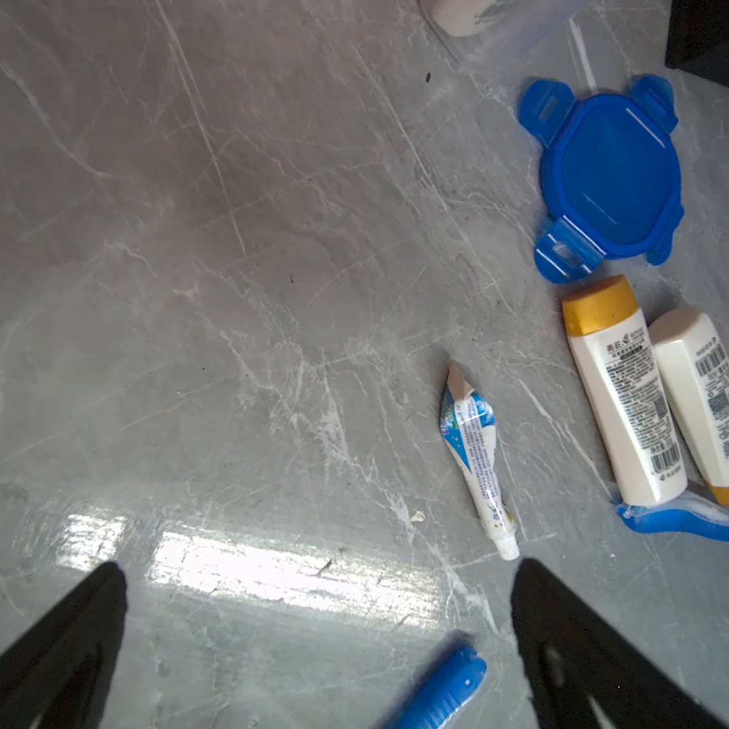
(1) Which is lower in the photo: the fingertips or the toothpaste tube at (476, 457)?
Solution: the fingertips
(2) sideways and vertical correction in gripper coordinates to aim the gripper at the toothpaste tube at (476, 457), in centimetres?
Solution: right by 8 cm / down by 6 cm
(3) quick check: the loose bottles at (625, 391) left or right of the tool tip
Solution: right
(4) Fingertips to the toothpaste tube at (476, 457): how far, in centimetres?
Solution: approx. 14 cm
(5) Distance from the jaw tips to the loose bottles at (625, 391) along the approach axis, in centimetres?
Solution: approx. 13 cm
